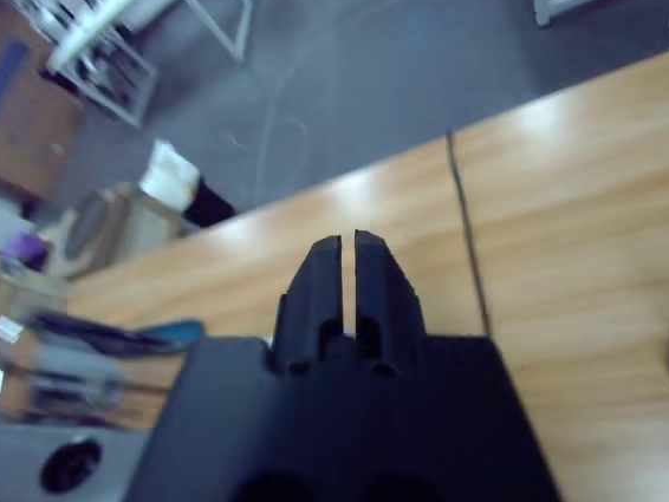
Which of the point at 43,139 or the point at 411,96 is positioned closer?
the point at 411,96

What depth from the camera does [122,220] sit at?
4.776 feet

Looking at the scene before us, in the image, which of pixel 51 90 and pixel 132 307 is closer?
pixel 132 307

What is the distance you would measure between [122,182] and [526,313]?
3.202 m

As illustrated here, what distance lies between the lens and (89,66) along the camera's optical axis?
307.0cm

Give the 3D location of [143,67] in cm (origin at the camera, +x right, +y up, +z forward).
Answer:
(-182.2, 175.0, 339.0)

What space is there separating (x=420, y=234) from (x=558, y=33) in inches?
57.78

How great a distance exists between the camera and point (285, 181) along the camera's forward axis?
184.4cm

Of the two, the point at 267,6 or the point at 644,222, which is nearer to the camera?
the point at 644,222

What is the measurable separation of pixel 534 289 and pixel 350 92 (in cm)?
174.4

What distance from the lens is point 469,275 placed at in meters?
0.412

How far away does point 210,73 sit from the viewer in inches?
112.27

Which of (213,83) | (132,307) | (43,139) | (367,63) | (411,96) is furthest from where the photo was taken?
(43,139)

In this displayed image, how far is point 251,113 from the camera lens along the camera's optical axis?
7.520 ft

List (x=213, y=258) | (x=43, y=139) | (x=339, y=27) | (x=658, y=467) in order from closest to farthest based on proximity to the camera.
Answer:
(x=658, y=467) < (x=213, y=258) < (x=339, y=27) < (x=43, y=139)

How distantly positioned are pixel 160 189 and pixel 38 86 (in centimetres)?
321.9

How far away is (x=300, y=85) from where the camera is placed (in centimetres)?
214.1

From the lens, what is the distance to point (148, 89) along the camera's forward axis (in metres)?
3.362

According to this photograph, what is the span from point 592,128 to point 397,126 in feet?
4.154

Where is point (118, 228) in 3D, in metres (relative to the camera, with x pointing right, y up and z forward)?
(-0.875, 0.091, 1.441)

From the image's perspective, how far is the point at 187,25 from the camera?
3600 mm

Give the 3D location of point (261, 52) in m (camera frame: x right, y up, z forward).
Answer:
(-0.527, 1.441, 2.572)

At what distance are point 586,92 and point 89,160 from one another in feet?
13.536
